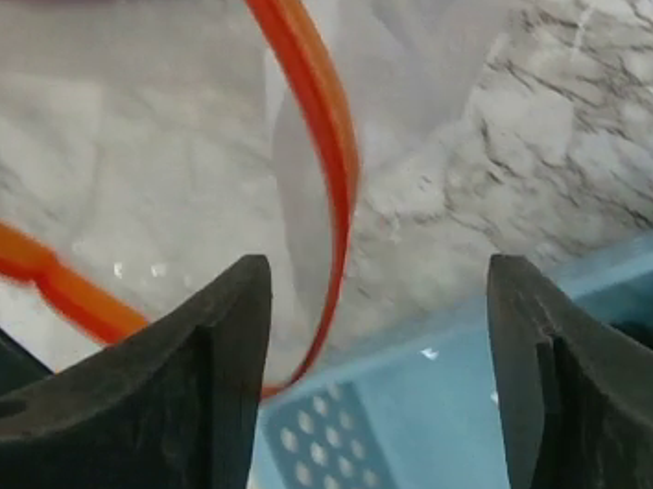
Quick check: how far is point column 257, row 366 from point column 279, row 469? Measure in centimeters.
That's roughly 16.5 cm.
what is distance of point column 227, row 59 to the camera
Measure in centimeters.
Maybe 34.8 cm.
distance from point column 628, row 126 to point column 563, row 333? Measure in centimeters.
Straight line: 22.7 cm.
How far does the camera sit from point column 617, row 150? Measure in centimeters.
I'd say 29.6 cm.
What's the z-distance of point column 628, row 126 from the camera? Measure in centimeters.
Roughly 29.3 cm from the viewpoint.
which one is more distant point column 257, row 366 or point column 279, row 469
My answer is point column 279, row 469.
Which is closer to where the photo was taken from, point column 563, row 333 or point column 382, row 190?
That would be point column 563, row 333.
